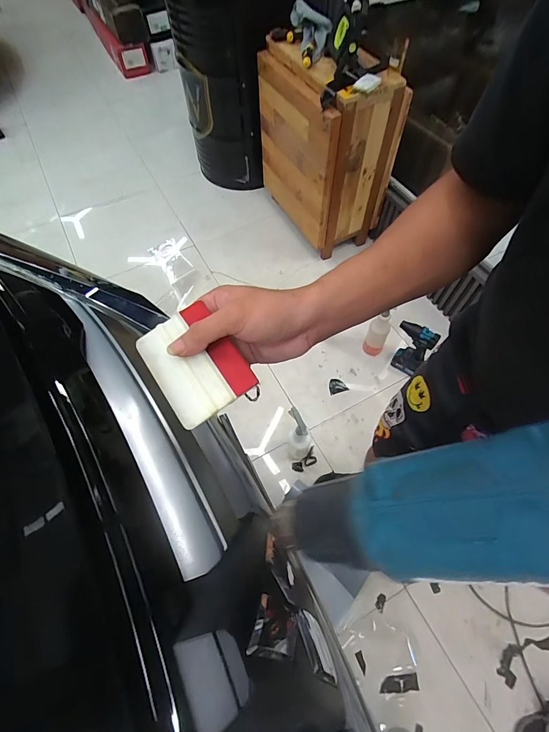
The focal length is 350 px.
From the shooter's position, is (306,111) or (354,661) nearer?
(354,661)

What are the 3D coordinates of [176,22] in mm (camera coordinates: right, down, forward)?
(-447, -1568, 1600)

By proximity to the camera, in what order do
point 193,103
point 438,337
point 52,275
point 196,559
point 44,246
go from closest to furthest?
point 196,559 → point 52,275 → point 438,337 → point 193,103 → point 44,246

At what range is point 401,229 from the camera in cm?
34.4

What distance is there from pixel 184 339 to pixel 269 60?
1641 millimetres

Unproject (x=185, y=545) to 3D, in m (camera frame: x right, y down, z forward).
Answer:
(-0.085, 0.171, 0.329)

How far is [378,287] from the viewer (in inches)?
12.89

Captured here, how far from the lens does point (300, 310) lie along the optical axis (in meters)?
0.299

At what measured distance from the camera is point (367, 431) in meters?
1.339

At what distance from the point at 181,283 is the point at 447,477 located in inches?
67.12

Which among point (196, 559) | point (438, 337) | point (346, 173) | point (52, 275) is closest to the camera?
point (196, 559)

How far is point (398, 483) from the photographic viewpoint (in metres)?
0.202

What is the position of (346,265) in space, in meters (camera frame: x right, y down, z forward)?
(0.070, -0.096, 0.335)

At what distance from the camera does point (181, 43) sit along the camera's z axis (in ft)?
5.413

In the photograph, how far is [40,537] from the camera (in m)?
0.927

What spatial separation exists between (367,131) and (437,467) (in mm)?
1482

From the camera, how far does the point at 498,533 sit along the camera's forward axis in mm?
156

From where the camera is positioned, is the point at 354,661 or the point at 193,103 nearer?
the point at 354,661

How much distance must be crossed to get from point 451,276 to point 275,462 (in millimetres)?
1094

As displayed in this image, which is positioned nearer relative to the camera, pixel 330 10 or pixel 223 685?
pixel 223 685

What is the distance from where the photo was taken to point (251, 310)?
0.287 meters

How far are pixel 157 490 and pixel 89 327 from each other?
235 mm

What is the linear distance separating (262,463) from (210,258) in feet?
3.608
